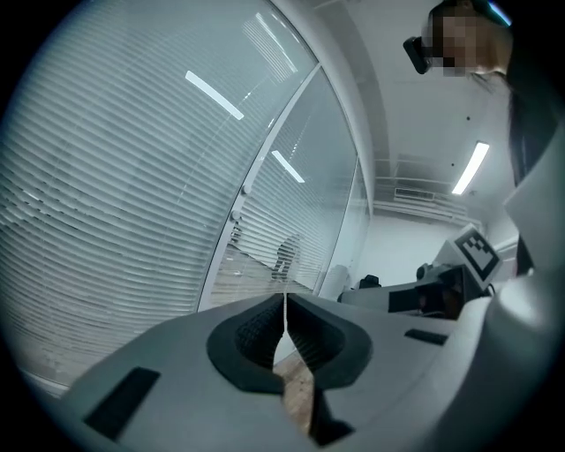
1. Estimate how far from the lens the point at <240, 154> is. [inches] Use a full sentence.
The point at <240, 154> lies at roughly 17.2 in from the camera.
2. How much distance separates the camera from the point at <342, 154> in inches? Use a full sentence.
Relative to the camera, the point at <342, 154> sits at a depth of 42.5 in.
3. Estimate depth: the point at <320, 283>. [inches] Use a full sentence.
The camera's distance to the point at <320, 283> comes out to 47.6 in.
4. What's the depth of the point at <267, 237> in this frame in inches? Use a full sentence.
The camera depth at the point at <267, 237> is 24.2 in.
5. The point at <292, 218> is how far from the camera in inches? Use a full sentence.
The camera is separated from the point at <292, 218> by 28.3 in.
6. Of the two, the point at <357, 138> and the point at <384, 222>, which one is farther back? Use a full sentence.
From the camera's viewpoint, the farther of the point at <357, 138> and the point at <384, 222> is the point at <384, 222>.
